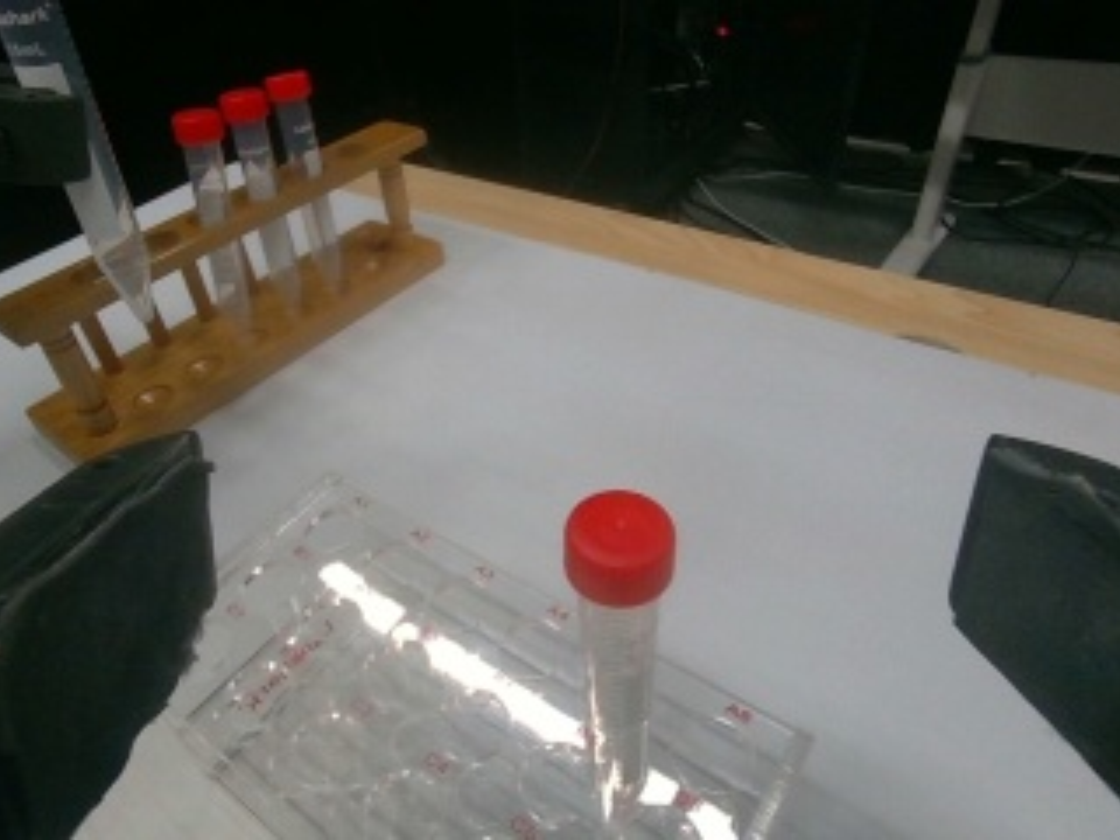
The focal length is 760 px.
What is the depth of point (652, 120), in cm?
167.8
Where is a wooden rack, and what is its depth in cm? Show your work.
Pixel: (134, 397)
Edges: (205, 229), (271, 372)
Span in pixels = √((271 - 205)² + (372 - 229)²) = 157 px
Real span ≈ 8.2 cm
Depth = focal length · real span / span in pixels = 760 · 8.2 / 157 = 39.7 cm
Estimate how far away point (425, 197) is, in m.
0.61
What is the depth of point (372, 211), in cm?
55.3
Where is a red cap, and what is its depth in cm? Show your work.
Pixel: (621, 526)
Edges: (619, 491), (619, 603)
Span in pixels = 603 - 491 = 112 px
Real span ≈ 2.1 cm
Depth = focal length · real span / span in pixels = 760 · 2.1 / 112 = 14.2 cm
